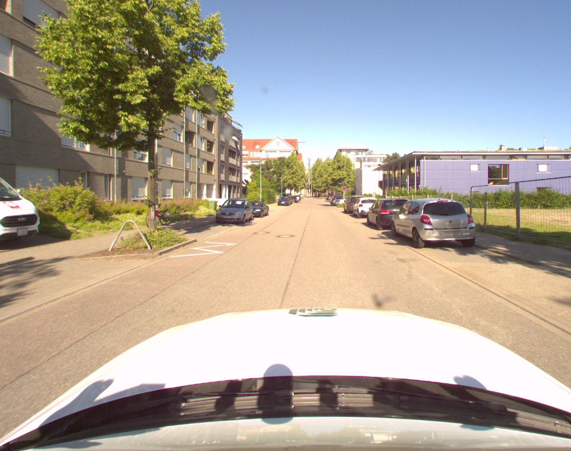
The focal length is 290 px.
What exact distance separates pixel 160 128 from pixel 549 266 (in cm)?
1042

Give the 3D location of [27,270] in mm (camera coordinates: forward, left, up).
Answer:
(6764, 5381, -884)

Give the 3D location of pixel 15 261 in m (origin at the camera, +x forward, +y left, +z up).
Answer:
(7.50, 6.22, -0.78)

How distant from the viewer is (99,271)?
6753mm

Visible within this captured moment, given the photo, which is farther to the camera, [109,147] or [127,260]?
[109,147]

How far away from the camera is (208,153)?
3980cm

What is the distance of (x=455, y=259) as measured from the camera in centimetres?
699

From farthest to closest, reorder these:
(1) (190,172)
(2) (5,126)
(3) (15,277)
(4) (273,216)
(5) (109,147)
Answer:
(1) (190,172)
(4) (273,216)
(2) (5,126)
(5) (109,147)
(3) (15,277)

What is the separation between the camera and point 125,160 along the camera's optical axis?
22933mm

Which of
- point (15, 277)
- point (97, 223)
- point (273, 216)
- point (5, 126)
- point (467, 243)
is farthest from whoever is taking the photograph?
point (273, 216)

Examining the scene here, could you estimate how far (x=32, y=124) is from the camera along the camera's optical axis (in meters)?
15.7

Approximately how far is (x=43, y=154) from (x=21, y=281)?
45.5 ft

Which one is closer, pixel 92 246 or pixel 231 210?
pixel 92 246

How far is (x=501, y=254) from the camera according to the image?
7248 millimetres

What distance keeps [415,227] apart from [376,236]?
2932 mm

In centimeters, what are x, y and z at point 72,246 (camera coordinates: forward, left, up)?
(954, 638, -58)

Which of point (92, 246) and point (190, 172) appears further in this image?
point (190, 172)

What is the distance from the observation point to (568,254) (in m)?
6.94

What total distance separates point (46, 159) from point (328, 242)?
16.0 metres

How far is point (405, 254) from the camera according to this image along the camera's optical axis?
782 cm

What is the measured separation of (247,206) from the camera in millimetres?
18393

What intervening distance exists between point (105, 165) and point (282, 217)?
12697 millimetres

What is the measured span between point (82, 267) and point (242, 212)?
10.9 metres
